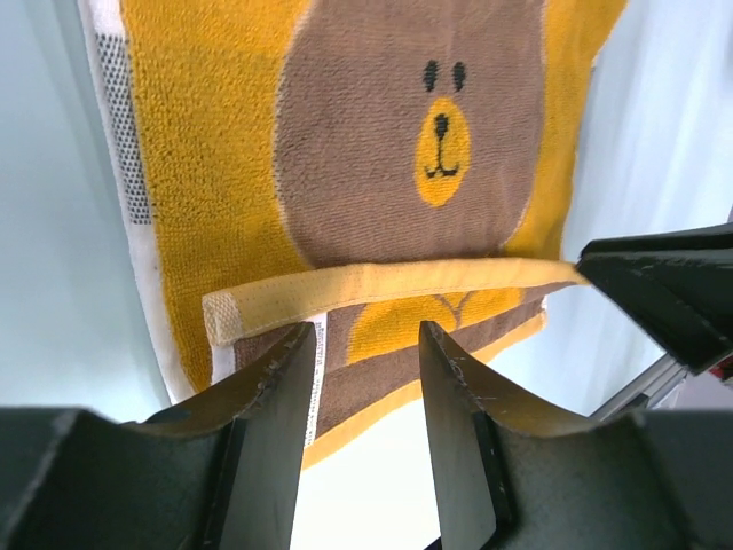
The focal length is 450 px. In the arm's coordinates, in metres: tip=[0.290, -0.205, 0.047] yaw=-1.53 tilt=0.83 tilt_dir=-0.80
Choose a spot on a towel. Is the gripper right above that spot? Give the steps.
Towel: at (357, 163)
Where the gripper would land: (319, 302)
Error right in the image ≈ 0.025 m
Error up in the image ≈ 0.047 m
Image right, in the arm's axes = (cos(yaw), sin(yaw)) = (cos(-1.53), sin(-1.53)) = (0.041, -0.999)
Image up, in the arm's axes = (-sin(yaw), cos(yaw)) = (0.999, 0.041)
Move = error right * image right + error up * image up = 0.025 * (0.041, -0.999) + 0.047 * (0.999, 0.041) = (0.048, -0.023) m
Target = tip + move = (0.290, -0.205) + (0.048, -0.023) = (0.338, -0.228) m
Length of the move = sqrt(0.048^2 + (-0.023)^2) = 0.053 m
Lined up (within 0.02 m)? 0.053 >= 0.02, so no
